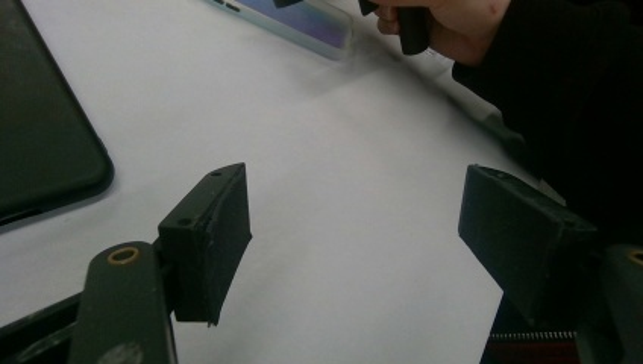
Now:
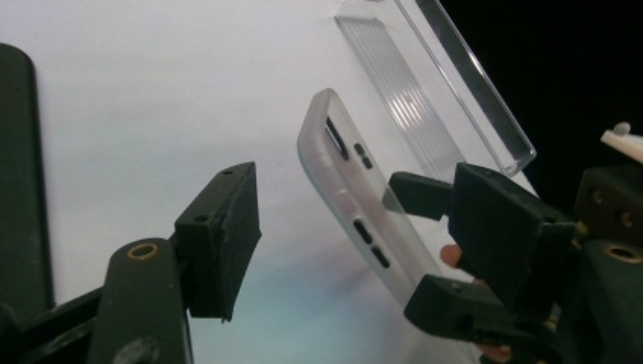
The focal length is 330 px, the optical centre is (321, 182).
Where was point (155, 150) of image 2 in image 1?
[146, 34]
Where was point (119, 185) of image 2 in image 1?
[123, 61]
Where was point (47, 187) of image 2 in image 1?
[58, 66]
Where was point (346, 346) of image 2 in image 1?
[381, 166]
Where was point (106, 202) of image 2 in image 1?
[117, 74]
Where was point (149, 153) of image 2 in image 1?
[141, 37]
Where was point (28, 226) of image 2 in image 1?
[53, 85]
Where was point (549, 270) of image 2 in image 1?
on the gripper
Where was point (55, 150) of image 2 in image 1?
[53, 39]
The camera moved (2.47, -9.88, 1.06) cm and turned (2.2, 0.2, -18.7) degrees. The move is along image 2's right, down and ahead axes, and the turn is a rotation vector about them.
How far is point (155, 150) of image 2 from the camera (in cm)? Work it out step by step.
Same point in image 1: (146, 34)
Lens distortion: small
Without the rotation = (146, 34) rotated by (-2.2, -0.2, 18.7) degrees = (202, 1)
Parallax in y = 1 - 150 = -149 px
Pixels from centre = 1 - 182 = -181 px
Depth = (focal length * move down - pixels from centre * move ahead) / parallax = (330 * (-9.88) - (-181) * 1.06) / (-149) = (-3260.4 - (-191.86)) / (-149) = -3068.54 / (-149) = 20.6 cm
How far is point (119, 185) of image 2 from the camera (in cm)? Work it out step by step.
Same point in image 1: (123, 61)
Lens distortion: small
Without the rotation = (123, 61) rotated by (-2.2, -0.2, 18.7) degrees = (171, 19)
Parallax in y = 19 - 185 = -166 px
Pixels from centre = 19 - 182 = -163 px
Depth = (focal length * move down - pixels from centre * move ahead) / parallax = (330 * (-9.88) - (-163) * 1.06) / (-166) = (-3260.4 - (-172.78)) / (-166) = -3087.62 / (-166) = 18.6 cm
